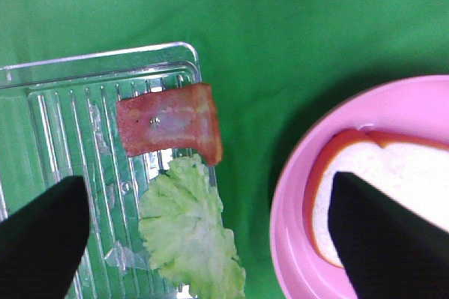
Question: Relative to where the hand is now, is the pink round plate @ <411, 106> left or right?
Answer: To grasp the pink round plate @ <411, 106>, the jaws have to slide right.

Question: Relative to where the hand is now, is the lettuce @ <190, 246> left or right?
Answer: To grasp the lettuce @ <190, 246>, the jaws have to slide left.

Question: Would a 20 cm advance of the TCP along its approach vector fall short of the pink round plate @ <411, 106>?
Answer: No.

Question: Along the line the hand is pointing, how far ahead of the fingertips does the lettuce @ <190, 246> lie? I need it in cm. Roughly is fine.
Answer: Along the tool axis, the lettuce @ <190, 246> sits beyond the tool tip by 11 cm.

